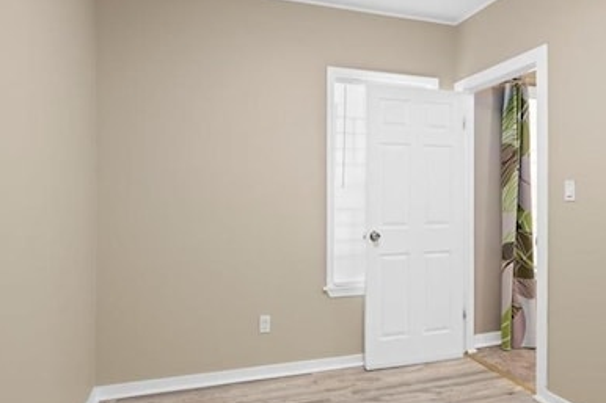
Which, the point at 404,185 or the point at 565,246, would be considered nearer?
the point at 565,246

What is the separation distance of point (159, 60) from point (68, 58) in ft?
2.59

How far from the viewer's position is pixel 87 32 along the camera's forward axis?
9.21 feet

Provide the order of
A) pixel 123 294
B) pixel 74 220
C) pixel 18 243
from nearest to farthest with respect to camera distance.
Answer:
1. pixel 18 243
2. pixel 74 220
3. pixel 123 294

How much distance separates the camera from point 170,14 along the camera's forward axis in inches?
124

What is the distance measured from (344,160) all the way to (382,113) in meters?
0.46

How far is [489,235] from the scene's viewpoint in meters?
3.79

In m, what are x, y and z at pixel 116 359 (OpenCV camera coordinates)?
(-1.16, 1.01, 3.05)

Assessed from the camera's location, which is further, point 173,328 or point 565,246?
point 173,328

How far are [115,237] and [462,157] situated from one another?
2.57m

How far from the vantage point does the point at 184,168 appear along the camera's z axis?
314cm

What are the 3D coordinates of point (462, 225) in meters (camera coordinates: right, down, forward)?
(1.29, 0.19, 3.50)

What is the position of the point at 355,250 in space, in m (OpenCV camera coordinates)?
(0.43, 0.38, 3.51)

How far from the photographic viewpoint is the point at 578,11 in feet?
7.88

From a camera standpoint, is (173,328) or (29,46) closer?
(29,46)

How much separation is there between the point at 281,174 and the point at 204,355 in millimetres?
1340

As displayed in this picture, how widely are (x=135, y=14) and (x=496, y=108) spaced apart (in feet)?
9.56

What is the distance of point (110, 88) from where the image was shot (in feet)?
10.0

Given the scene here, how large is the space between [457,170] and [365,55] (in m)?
1.15

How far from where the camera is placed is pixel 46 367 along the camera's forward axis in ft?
6.58

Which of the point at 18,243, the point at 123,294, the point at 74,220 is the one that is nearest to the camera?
the point at 18,243

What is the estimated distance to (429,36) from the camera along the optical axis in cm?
359

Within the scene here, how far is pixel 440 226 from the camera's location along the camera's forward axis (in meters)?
3.45
